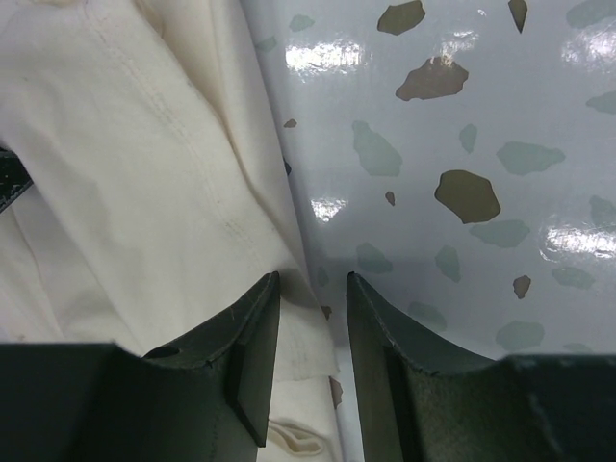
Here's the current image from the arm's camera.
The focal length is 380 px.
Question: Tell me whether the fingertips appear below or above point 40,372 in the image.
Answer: above

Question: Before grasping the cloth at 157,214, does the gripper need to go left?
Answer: yes

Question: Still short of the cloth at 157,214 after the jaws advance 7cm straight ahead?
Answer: no

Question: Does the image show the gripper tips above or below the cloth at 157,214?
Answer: below

